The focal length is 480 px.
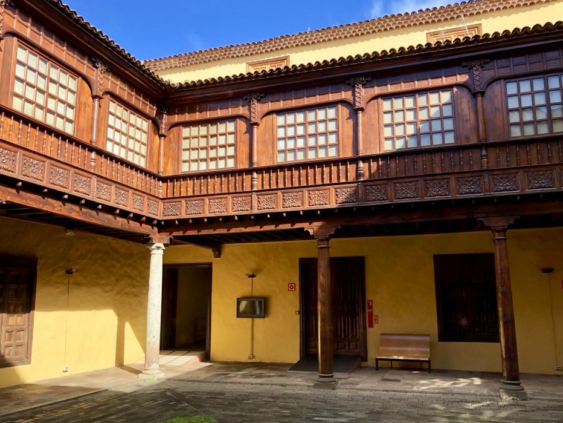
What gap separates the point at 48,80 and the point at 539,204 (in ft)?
28.9

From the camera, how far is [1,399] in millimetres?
8280

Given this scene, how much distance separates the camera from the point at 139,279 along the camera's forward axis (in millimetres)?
13322

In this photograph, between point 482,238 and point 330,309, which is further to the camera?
point 482,238

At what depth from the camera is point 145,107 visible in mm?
10732

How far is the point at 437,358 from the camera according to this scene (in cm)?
1105

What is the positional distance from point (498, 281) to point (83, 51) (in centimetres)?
872

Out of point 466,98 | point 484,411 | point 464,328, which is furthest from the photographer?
point 464,328

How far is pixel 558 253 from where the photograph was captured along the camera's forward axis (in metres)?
10.5

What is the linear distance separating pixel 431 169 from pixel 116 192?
19.8 ft

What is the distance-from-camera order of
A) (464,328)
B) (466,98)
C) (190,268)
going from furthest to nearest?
1. (190,268)
2. (464,328)
3. (466,98)

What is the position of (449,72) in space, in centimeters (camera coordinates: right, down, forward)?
(326, -269, 927)

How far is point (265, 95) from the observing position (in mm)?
10485

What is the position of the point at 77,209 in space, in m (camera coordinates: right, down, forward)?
(-3.60, -0.04, 8.49)

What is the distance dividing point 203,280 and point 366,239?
8.10m

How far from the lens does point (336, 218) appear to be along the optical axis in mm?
9556

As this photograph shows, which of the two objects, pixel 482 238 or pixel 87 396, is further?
pixel 482 238

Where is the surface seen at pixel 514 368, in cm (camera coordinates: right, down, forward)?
(401, 271, 821)

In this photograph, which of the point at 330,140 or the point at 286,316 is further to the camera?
the point at 286,316

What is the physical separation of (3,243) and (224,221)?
4.38m

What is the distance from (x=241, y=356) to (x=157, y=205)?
4834 millimetres

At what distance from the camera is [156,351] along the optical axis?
10.6 meters

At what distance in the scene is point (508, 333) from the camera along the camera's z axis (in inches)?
329
